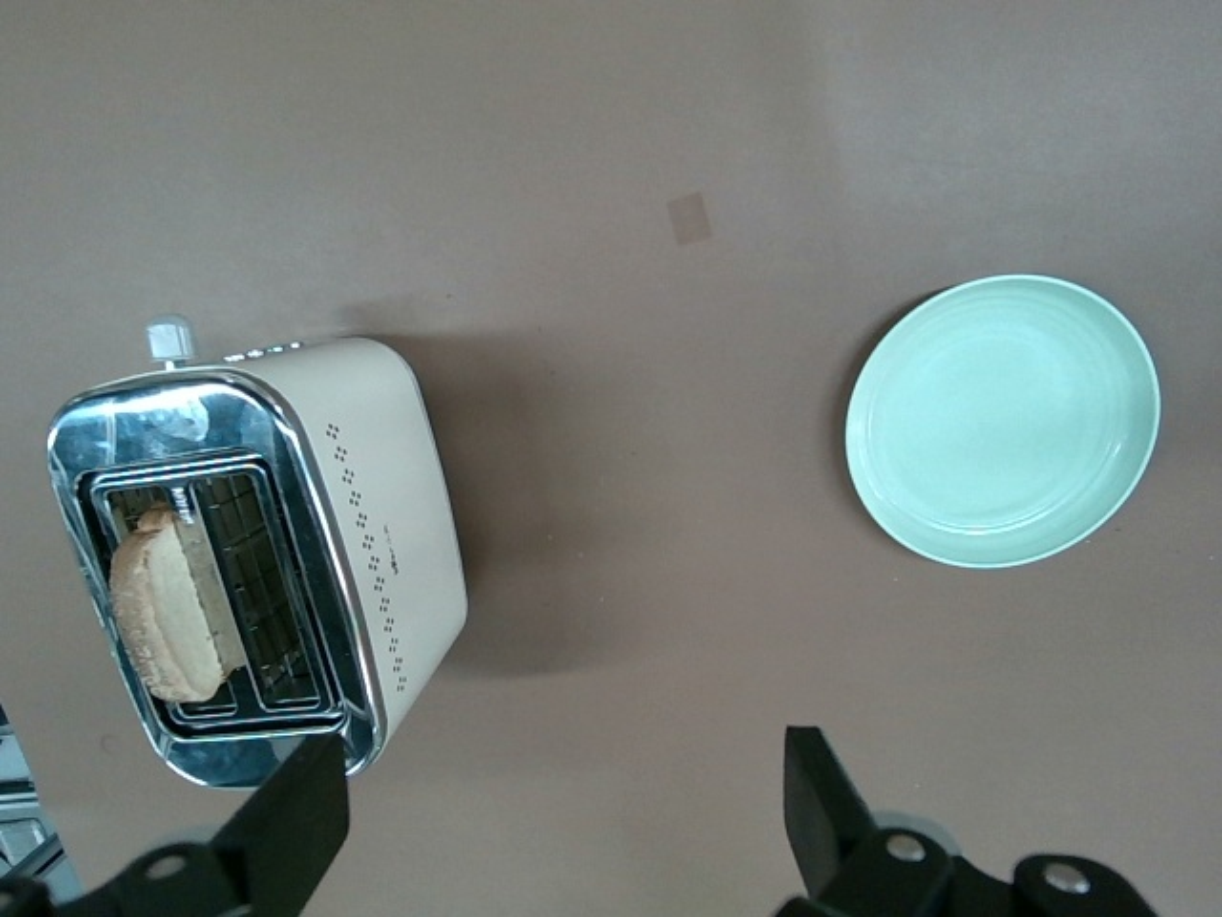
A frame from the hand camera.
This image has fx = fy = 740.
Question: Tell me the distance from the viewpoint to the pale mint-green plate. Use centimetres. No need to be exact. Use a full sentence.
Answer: The camera is separated from the pale mint-green plate by 50 cm.

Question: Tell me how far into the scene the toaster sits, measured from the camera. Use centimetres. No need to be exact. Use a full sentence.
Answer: The toaster appears at a camera distance of 37 cm.

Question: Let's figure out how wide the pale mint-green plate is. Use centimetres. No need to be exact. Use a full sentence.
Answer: The span of the pale mint-green plate from edge to edge is 20 cm.

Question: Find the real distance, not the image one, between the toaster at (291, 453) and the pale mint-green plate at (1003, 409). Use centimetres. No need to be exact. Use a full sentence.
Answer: The pale mint-green plate at (1003, 409) lies at a distance from the toaster at (291, 453) of about 45 cm.

